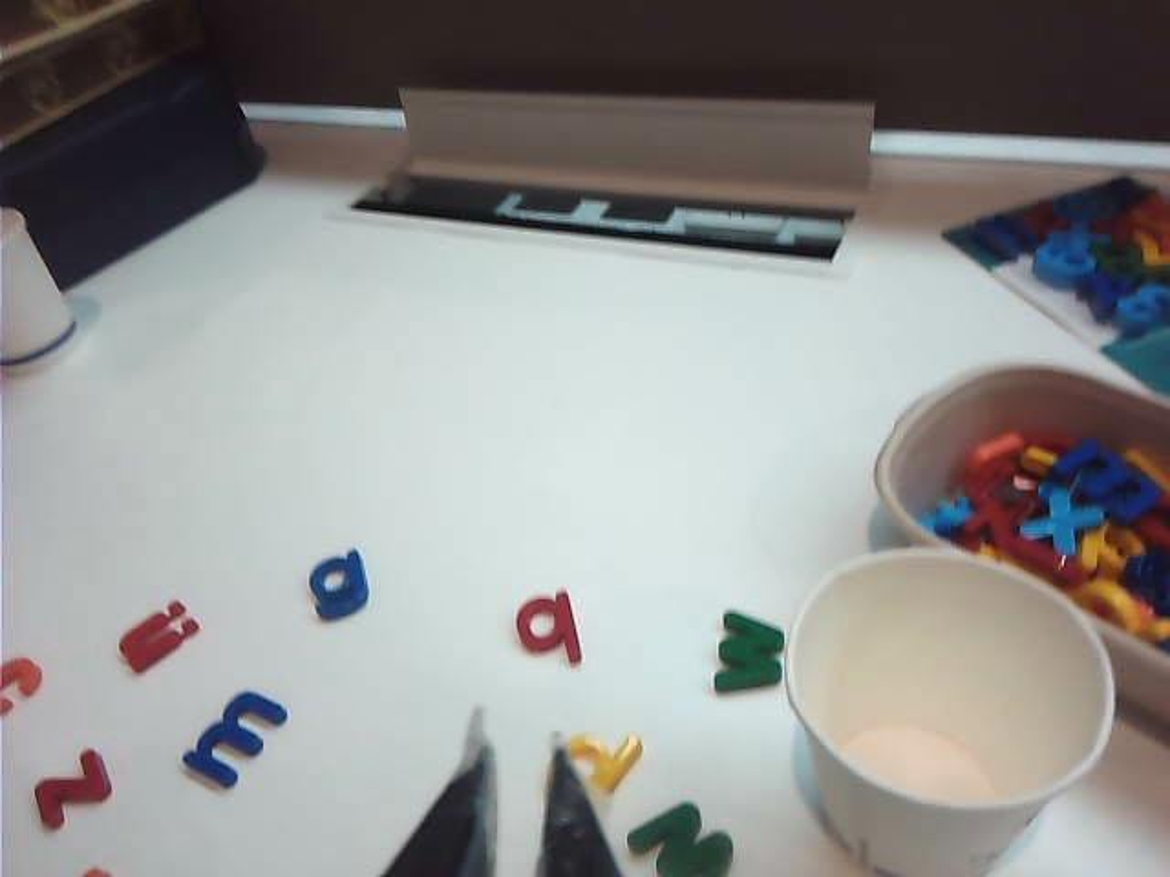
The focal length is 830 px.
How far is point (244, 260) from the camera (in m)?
0.607
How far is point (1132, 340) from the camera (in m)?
0.402
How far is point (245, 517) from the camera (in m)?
0.405
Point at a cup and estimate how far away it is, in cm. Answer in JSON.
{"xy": [951, 713], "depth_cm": 26.0}
